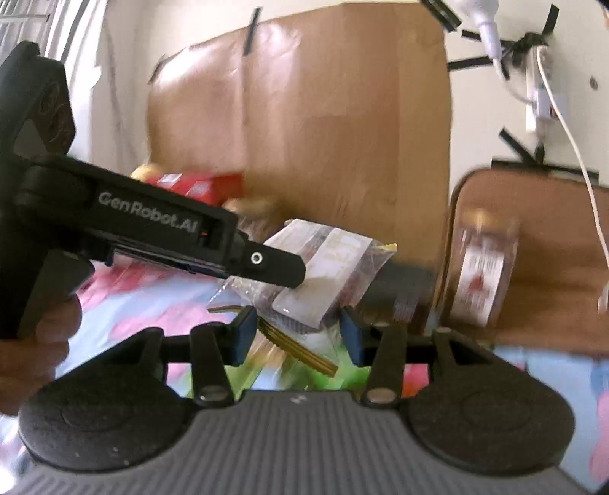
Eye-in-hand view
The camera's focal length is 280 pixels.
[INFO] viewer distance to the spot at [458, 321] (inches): 13.2
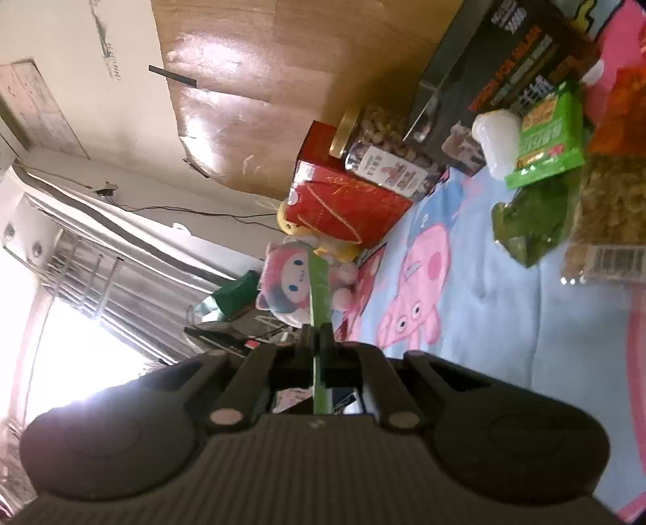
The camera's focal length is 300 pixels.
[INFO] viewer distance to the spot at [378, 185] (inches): 17.5
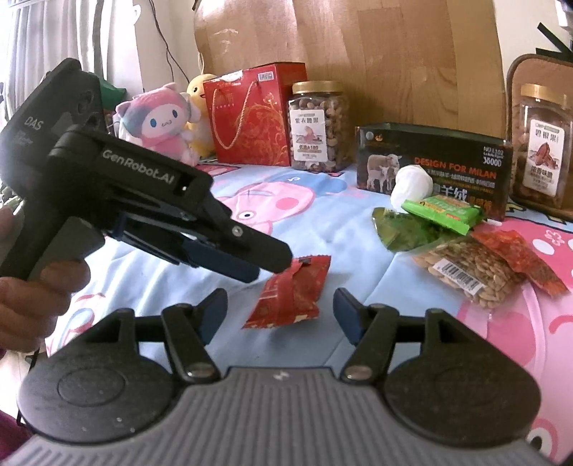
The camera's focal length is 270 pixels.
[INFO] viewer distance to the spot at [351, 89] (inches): 18.2
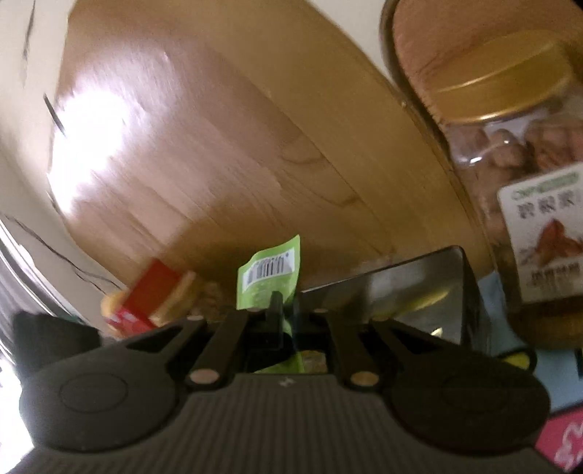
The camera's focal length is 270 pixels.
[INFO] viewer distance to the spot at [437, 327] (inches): 4.8
